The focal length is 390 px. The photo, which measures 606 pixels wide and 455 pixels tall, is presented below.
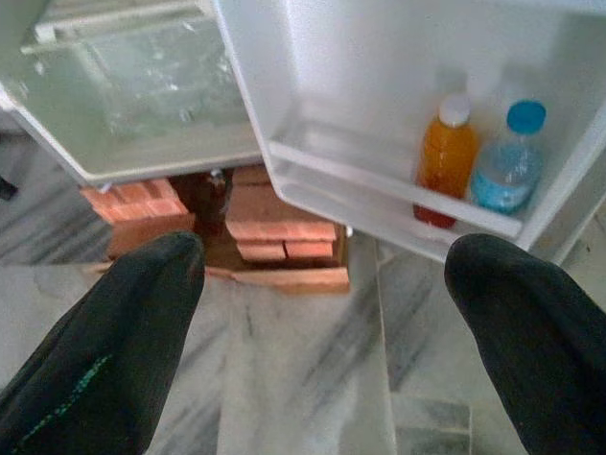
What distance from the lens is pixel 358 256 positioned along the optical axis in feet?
2.88

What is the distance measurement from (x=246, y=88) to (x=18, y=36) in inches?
17.83

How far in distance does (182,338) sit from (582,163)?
1.084ft

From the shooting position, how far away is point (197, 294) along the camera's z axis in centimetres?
10.0

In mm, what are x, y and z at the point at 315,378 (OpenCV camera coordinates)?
(25, 291, 754)

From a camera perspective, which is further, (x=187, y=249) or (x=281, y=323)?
(x=281, y=323)

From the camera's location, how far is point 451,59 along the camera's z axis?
38.8 cm

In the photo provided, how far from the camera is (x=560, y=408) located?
6.3 centimetres

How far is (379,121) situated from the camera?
0.51 m

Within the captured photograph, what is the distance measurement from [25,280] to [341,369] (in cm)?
80.9

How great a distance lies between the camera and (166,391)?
8.4 centimetres

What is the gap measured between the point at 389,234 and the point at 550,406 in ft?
1.56

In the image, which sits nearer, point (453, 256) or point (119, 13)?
point (453, 256)

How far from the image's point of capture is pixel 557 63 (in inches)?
12.82

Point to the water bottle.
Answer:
[506,165]

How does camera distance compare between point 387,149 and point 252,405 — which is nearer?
point 387,149

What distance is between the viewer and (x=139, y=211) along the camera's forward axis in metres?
0.91

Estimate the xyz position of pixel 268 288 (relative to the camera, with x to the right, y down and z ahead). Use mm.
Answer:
(-74, 134, 865)

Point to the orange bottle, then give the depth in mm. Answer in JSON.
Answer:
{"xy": [443, 156], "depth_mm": 419}
